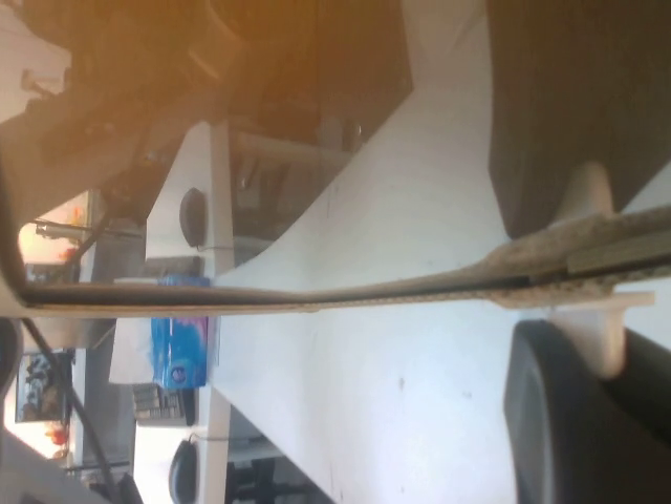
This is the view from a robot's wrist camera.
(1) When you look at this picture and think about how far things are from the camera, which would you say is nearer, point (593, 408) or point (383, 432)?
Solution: Point (593, 408).
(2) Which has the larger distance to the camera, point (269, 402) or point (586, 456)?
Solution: Point (269, 402).
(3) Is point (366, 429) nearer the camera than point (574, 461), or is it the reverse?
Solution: Point (574, 461).
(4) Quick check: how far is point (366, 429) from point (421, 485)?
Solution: Roughly 3.0 inches.
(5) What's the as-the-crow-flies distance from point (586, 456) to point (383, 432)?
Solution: Roughly 16.3 inches.
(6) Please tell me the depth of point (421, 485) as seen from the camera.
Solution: Roughly 16.9 inches.
